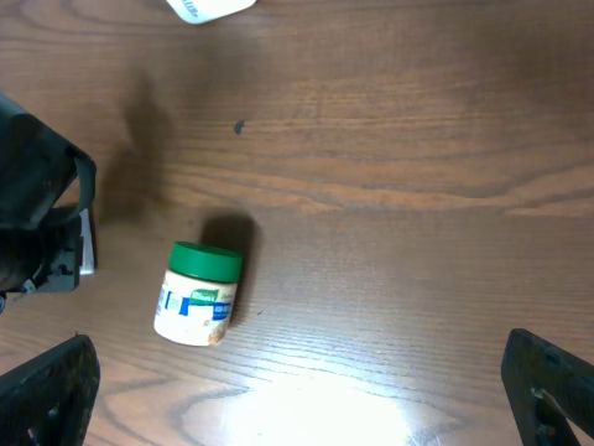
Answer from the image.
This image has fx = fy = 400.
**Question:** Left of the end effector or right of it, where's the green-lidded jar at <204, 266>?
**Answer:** Left.

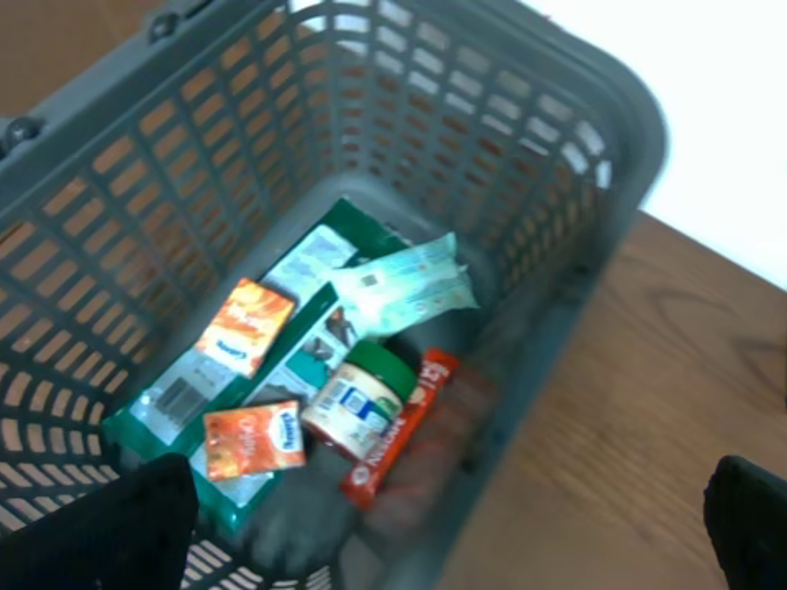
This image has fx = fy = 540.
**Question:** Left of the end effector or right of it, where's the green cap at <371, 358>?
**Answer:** Left.

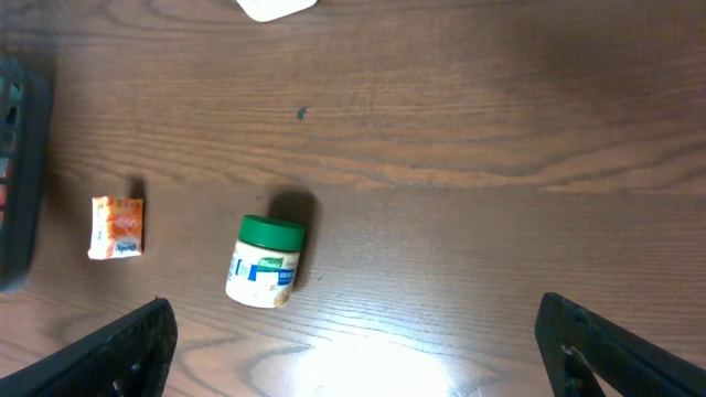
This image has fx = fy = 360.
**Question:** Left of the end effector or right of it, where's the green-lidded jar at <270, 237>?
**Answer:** Left.

